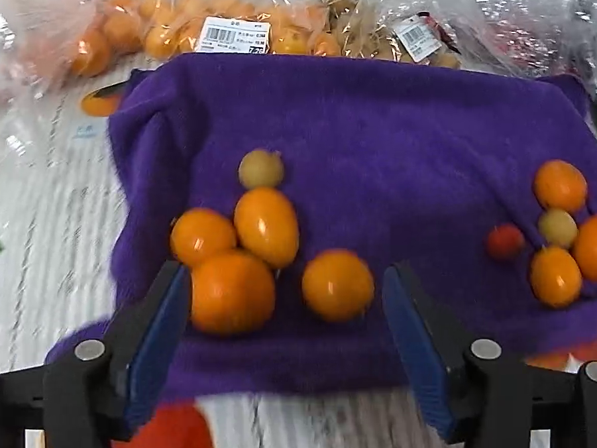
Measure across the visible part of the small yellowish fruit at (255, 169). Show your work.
Real size ≈ 2.7 cm
Opposite edges: (238, 172), (283, 165)
Size in the image = √((283 - 238)² + (172 - 165)²) = 46 px
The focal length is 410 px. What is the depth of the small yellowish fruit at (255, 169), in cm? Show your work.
Depth = focal length × real size / size in the image = 410 × 2.7 / 46 = 24.1 cm
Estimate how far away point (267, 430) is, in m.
0.158
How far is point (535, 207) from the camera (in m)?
0.249
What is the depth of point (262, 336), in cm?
18.3
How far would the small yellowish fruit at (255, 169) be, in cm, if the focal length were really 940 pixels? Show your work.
Depth = focal length × real size / size in the image = 940 × 2.7 / 46 = 55.2 cm
